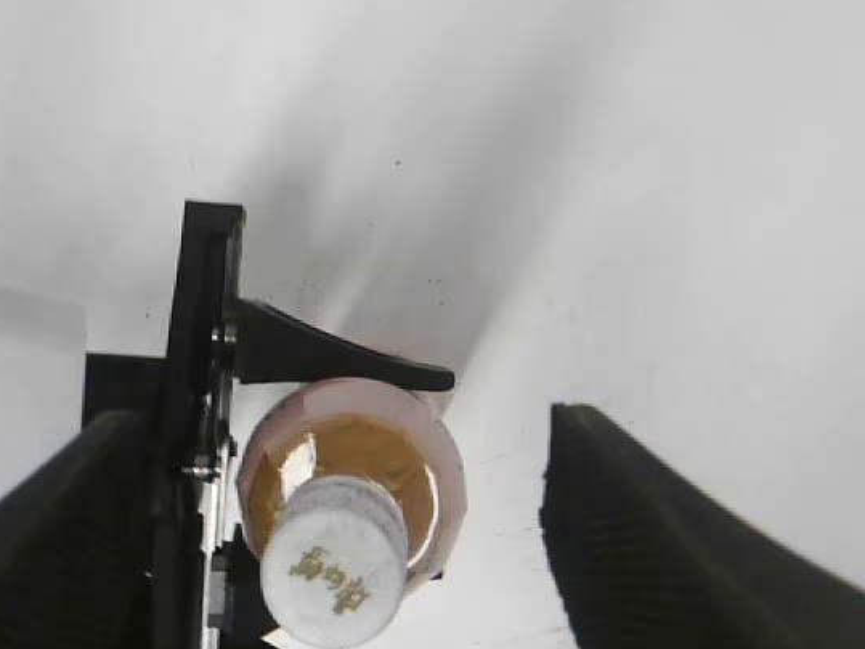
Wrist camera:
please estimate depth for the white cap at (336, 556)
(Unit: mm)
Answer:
155 millimeters.
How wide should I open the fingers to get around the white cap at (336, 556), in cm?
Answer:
About 2.8 centimeters, judging by the image.
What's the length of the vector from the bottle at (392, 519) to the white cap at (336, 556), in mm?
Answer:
I'd say 14 millimeters.
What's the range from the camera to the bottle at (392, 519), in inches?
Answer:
Looks like 6.4 inches.
